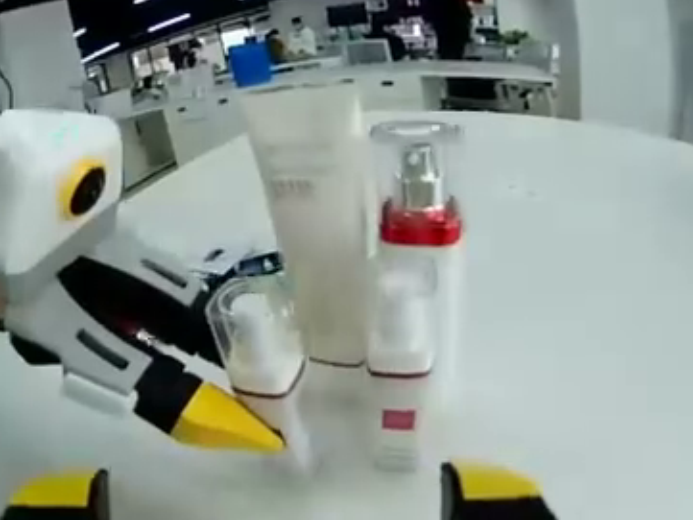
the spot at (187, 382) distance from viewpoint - 148 millimetres.
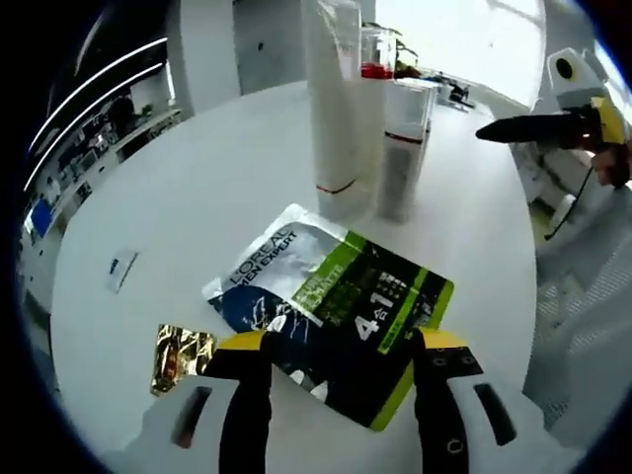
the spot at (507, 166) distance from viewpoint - 293 millimetres.
